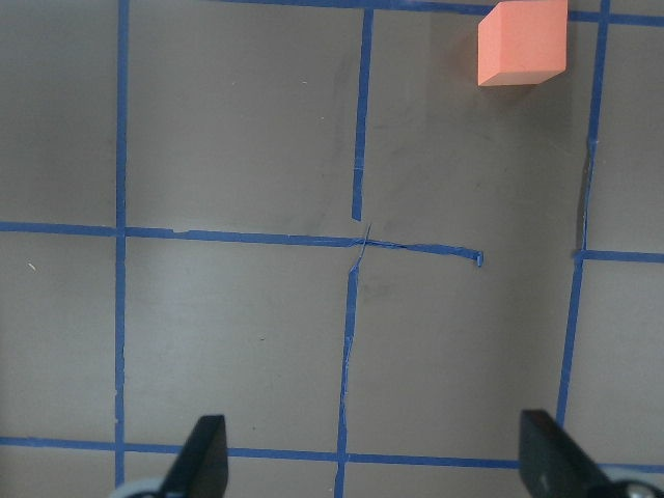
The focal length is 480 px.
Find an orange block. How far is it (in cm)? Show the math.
Position in the image: (524, 43)
Edges: (477, 43), (566, 43)
Apparent span = 566 - 477 = 89 px
True span ≈ 8.2 cm
Depth = focal length × true span / apparent span = 480 × 8.2 / 89 = 44.2 cm
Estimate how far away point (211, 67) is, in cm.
48.1
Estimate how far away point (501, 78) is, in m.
0.454
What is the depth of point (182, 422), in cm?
52.5
